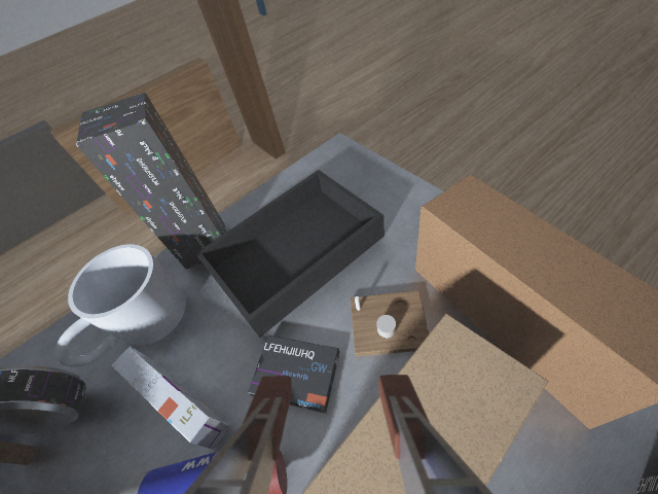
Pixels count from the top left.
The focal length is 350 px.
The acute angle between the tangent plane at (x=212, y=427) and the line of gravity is 0°.
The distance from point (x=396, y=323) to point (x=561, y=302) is 14.5cm.
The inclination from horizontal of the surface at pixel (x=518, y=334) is 90°.
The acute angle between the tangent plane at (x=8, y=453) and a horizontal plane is 90°.
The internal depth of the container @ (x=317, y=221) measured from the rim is 3.2cm.
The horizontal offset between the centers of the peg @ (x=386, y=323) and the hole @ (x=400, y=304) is 3.0cm.
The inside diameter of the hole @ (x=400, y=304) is 1.1cm.
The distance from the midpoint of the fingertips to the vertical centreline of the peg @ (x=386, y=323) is 10.8cm.
